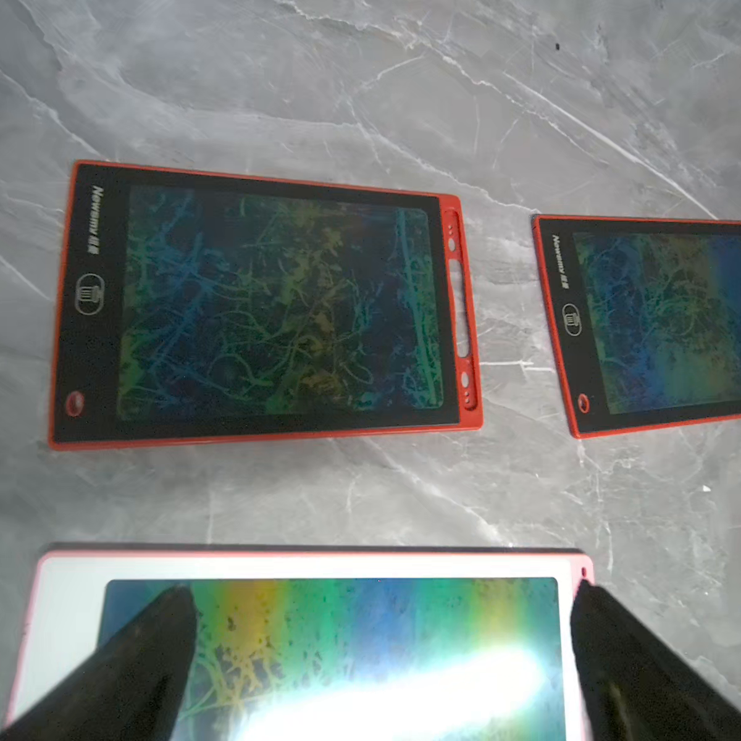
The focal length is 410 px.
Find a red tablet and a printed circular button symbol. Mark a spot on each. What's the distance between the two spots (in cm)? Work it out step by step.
Red tablet: pixel (265, 307), depth ≈ 23.1 cm
Printed circular button symbol: pixel (88, 286), depth ≈ 21.2 cm
Offset in the image plane ≈ 8.5 cm
Depth offset = 23.1 − 21.2 = 1.9 cm
Total distance = √(offset in the image plane² + depth offset²) = √(8.5² + 1.9²) = 8.7 cm
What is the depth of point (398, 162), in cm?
27.4
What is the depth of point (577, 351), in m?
0.274
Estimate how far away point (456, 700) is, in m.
0.210
